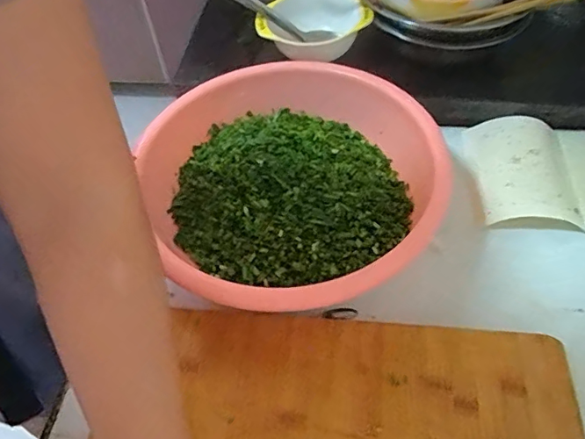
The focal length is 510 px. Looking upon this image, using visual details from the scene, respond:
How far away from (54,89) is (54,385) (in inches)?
15.55

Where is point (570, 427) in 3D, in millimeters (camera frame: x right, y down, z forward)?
(205, 153, 385)

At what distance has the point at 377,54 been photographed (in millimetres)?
602

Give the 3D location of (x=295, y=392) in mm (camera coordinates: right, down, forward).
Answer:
(3, 137, 416)

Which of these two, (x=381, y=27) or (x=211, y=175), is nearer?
(x=211, y=175)

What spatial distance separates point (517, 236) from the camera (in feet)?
1.663

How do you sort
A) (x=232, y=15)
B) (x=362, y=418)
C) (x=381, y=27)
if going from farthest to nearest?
(x=232, y=15) → (x=381, y=27) → (x=362, y=418)

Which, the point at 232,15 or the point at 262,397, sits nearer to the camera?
the point at 262,397

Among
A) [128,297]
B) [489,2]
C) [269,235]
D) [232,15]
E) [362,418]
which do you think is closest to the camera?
[128,297]

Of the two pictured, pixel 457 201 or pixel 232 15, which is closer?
pixel 457 201

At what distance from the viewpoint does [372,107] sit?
20.72 inches

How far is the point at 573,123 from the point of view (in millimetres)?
573

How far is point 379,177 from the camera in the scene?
1.679ft

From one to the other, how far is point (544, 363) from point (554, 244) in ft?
0.463

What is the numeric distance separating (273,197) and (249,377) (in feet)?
0.513

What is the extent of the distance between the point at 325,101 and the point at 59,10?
0.358m

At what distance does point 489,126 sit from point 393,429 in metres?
0.360

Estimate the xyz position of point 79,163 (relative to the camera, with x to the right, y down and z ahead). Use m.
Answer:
(-0.113, -0.030, 0.268)

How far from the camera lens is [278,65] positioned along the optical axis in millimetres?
577

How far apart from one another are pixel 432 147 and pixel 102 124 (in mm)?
311

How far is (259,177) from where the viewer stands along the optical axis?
18.66 inches

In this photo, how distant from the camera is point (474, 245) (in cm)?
51.2

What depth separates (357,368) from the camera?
1.386 ft
